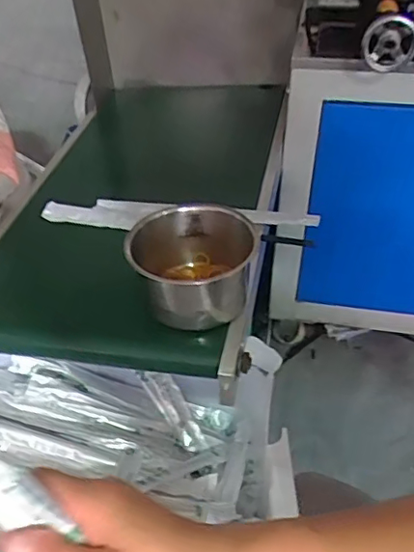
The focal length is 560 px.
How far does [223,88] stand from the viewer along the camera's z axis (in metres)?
1.05

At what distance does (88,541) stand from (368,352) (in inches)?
39.13

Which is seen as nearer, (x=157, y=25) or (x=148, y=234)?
(x=148, y=234)

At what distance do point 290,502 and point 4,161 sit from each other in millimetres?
600

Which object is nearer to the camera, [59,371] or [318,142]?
[59,371]

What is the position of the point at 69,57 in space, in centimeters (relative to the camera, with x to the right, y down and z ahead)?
(-31.2, -48.9, 129.6)

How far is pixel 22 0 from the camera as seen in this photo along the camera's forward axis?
1.20m

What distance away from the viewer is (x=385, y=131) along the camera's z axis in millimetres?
835

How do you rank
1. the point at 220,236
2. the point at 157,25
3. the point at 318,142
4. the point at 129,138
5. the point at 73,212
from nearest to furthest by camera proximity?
the point at 220,236, the point at 73,212, the point at 318,142, the point at 157,25, the point at 129,138

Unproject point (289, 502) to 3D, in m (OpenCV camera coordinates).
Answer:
(0.073, 0.202, 0.488)

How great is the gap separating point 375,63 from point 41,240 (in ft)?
1.62

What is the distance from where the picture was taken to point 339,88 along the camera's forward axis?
32.07 inches

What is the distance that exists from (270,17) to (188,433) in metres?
0.68

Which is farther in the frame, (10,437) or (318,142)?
(318,142)

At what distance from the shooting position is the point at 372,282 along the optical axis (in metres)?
1.02

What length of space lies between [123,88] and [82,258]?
0.43m

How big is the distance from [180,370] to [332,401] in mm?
578

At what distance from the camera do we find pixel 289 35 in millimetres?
947

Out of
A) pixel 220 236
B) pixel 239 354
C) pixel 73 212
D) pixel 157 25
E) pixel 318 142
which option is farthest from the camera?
pixel 157 25

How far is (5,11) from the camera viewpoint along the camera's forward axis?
1214mm

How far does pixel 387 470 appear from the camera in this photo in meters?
0.96

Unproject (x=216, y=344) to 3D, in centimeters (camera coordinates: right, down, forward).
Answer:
(0.9, 7.0, 56.7)

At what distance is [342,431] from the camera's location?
1.01 metres
